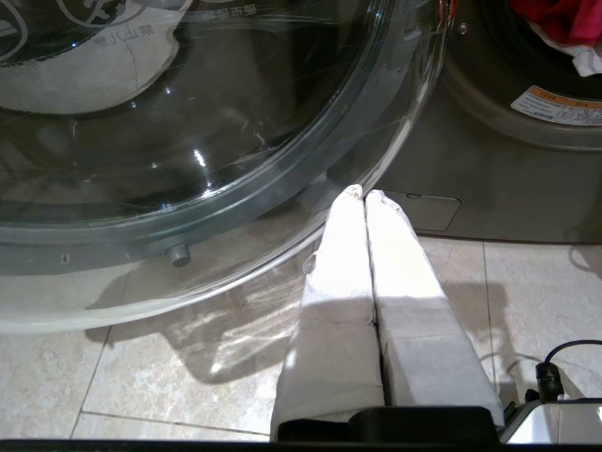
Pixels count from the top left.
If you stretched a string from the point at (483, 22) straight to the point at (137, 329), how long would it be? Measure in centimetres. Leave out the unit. 71.5
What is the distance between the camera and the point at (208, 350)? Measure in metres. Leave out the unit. 0.720
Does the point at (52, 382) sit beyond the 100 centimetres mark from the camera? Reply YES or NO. NO
